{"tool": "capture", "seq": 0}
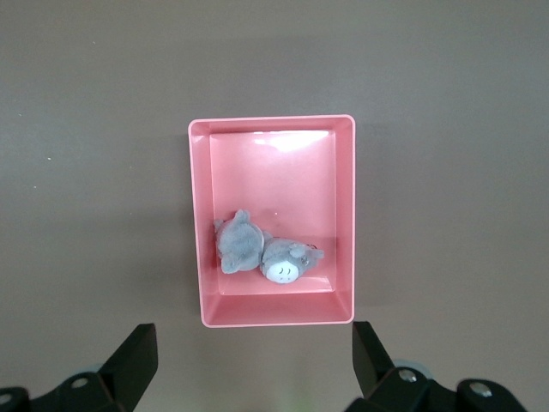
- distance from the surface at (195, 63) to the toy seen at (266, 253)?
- 0.338 m
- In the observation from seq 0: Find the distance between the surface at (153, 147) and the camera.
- 0.576 m
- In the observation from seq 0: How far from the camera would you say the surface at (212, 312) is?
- 0.554 m
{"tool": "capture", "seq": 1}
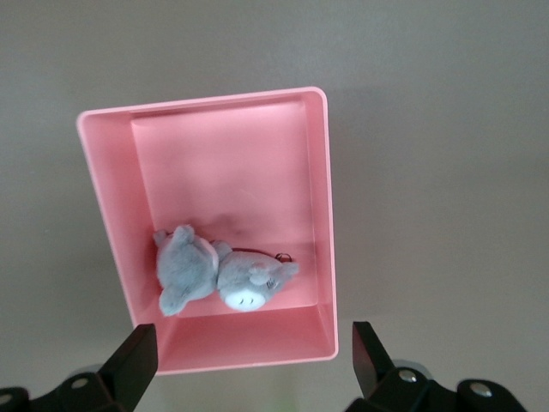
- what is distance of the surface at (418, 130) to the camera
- 0.417 m
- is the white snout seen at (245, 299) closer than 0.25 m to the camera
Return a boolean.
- false
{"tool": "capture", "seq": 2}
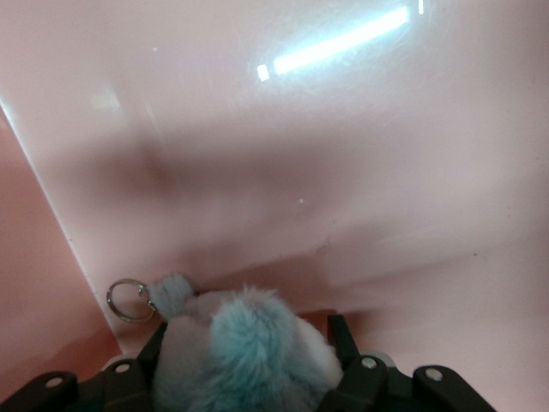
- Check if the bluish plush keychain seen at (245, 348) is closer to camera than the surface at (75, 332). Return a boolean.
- true
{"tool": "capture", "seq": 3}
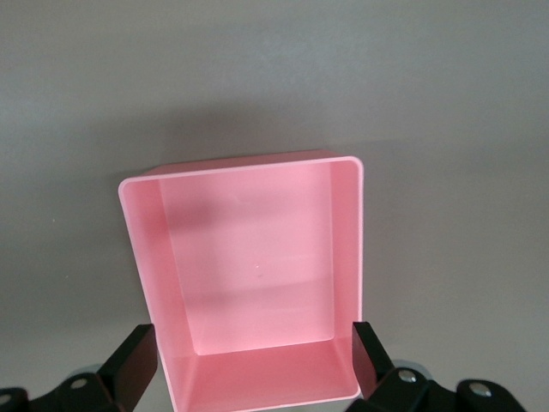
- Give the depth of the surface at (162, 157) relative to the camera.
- 0.406 m
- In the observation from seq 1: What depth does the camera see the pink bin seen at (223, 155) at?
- 0.425 m
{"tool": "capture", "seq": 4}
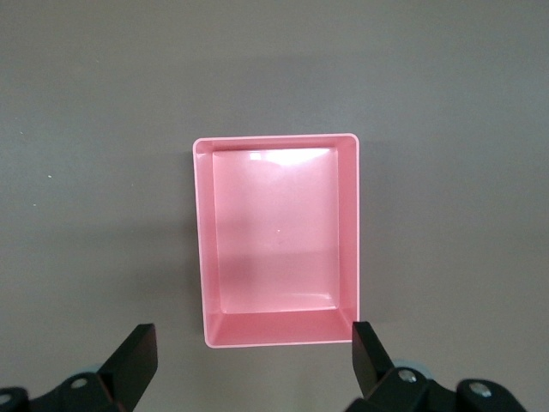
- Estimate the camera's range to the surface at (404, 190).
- 0.587 m
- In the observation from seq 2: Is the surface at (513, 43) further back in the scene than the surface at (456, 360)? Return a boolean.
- false
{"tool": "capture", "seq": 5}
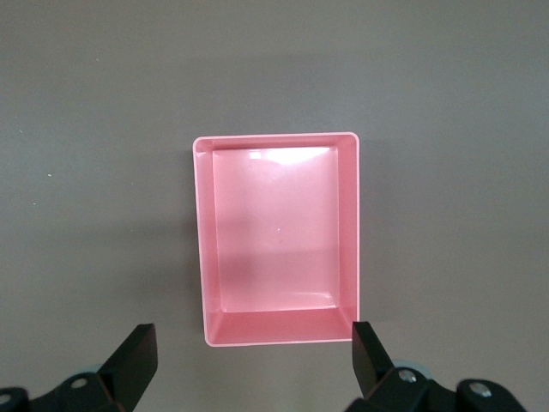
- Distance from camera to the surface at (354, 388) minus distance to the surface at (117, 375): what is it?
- 0.517 m
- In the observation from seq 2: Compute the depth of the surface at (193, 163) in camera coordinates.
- 0.137 m
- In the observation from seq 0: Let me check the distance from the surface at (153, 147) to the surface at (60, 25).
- 0.247 m
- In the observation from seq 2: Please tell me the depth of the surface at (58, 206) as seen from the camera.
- 0.147 m
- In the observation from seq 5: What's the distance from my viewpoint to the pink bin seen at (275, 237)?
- 0.594 m
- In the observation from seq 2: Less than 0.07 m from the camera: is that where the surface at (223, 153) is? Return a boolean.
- false
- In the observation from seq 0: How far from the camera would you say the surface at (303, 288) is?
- 0.617 m
